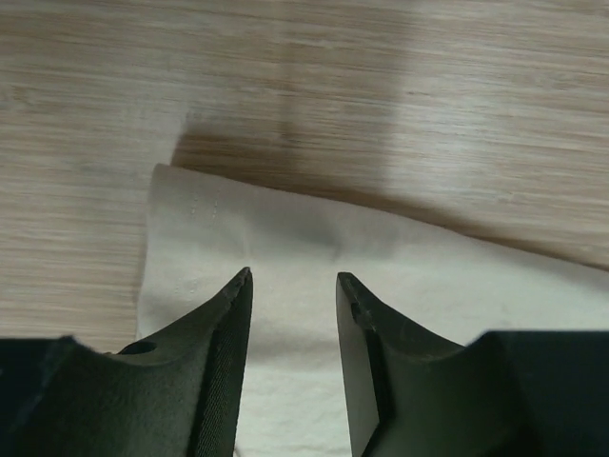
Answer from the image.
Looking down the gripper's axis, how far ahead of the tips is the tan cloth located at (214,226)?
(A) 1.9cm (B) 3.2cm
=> A
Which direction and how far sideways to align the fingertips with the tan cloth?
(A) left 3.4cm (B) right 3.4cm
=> A
